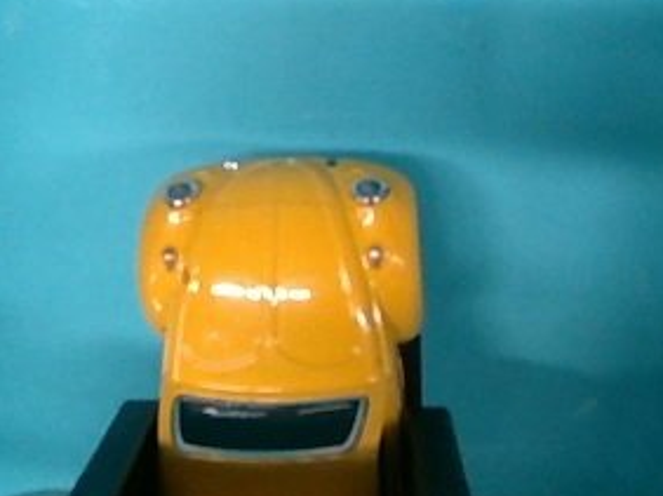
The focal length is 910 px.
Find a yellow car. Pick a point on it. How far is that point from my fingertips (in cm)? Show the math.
Where the fingertips would meet: pixel (284, 488), depth ≈ 16.4 cm
Yellow car: pixel (278, 262), depth ≈ 14.6 cm
Forward = object depth - fingertip depth = 14.6 - 16.4 = -1.8 cm
Right of the fingertips ≈ 0.0 cm
Down from the fingertips ≈ -4.3 cm
Distance = √(forward² + right² + down²) = √((-1.8)² + 0.0² + (-4.3)²) = 4.7 cm
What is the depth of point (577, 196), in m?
0.181
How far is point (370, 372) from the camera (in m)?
0.142
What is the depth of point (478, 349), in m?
0.190
